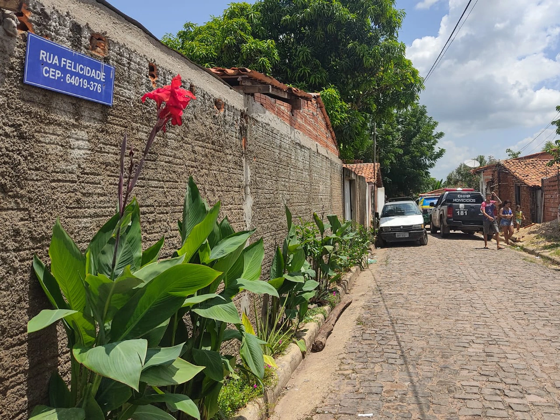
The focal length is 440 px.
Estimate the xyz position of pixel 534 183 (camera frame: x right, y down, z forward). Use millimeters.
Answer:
(11841, -1229, 20531)

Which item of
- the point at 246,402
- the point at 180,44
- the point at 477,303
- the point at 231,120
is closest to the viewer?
the point at 246,402

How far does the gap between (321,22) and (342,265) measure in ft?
31.4

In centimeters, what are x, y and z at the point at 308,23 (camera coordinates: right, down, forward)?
(96, -636, 1502)

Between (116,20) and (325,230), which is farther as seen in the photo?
(325,230)

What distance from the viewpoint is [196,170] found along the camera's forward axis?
3.70 meters

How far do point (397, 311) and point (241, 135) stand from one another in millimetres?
3815

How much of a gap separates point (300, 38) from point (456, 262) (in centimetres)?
924

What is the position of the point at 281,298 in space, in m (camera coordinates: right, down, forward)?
(0.02, 1.06, 5.28)

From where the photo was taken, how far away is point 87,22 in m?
2.45

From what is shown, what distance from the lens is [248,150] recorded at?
4.88 m

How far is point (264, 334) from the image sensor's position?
475 cm

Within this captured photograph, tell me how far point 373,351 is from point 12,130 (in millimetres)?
4325

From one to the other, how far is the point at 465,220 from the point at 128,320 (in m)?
17.1

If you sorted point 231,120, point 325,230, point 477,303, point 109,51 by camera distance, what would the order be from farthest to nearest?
point 325,230 > point 477,303 > point 231,120 > point 109,51

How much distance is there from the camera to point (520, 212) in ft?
63.7

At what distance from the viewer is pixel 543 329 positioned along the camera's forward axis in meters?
5.60

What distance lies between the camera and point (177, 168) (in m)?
3.37

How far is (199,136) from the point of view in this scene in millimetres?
3764

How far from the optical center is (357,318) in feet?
21.4

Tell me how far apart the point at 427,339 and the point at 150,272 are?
14.3 feet

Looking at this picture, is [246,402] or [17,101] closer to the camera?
[17,101]

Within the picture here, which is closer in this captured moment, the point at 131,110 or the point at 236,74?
the point at 131,110
